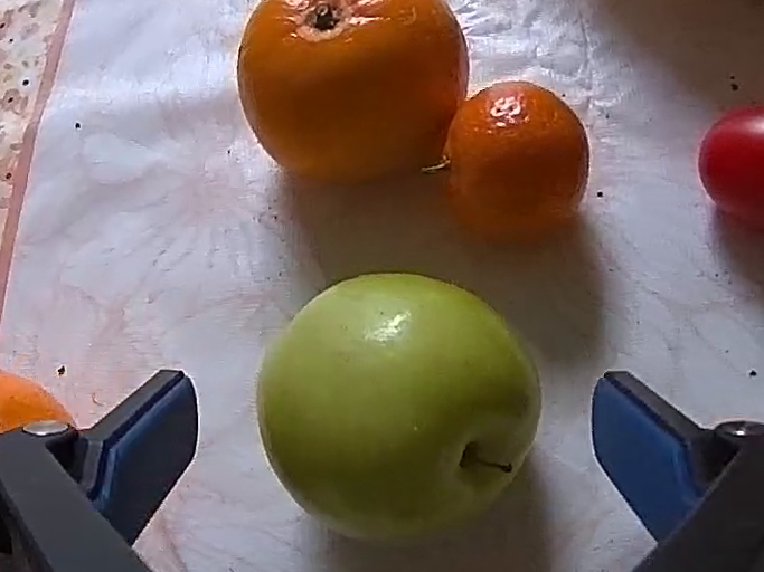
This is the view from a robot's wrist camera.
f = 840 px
(1) Let me know the depth of the small green apple near [397, 397].
Solution: 14.5 cm
(2) Say how far the small green apple near [397, 397] is from the large orange near [354, 58].
Solution: 8.3 cm
(3) Do you know how wide the small green apple near [397, 397] is?
Solution: 5.3 cm
(4) How far back from the lens is the large orange near [354, 58]?
Solution: 19.3 cm
